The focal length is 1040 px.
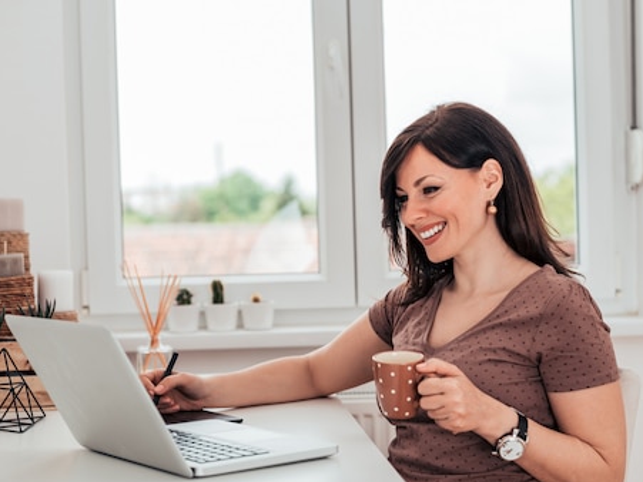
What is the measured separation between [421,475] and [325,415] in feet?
0.65

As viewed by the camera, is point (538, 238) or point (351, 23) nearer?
point (538, 238)

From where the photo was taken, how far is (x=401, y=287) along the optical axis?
1.94 meters

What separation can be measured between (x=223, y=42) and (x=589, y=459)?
1.49 m

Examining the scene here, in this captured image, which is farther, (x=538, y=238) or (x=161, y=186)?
(x=161, y=186)

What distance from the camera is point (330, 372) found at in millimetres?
1913

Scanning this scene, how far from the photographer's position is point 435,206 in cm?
174

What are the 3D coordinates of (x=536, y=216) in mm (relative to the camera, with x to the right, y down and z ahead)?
(362, -42, 1753)

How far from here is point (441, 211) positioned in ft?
5.69

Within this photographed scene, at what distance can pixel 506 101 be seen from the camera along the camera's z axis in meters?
2.61

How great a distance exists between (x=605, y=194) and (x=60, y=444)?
5.02ft

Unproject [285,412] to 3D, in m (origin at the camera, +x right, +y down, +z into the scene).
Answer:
(-0.06, 0.30, 1.79)

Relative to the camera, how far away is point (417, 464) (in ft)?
5.46

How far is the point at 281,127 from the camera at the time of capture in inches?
102

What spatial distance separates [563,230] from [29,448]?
1.55 metres

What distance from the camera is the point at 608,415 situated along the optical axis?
1.53m

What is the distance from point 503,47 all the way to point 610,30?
0.26 metres

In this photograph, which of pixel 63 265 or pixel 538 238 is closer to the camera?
pixel 538 238

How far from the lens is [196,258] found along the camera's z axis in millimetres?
2600

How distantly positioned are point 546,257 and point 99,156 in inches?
48.2

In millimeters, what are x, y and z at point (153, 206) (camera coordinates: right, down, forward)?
(-417, -87, 2576)
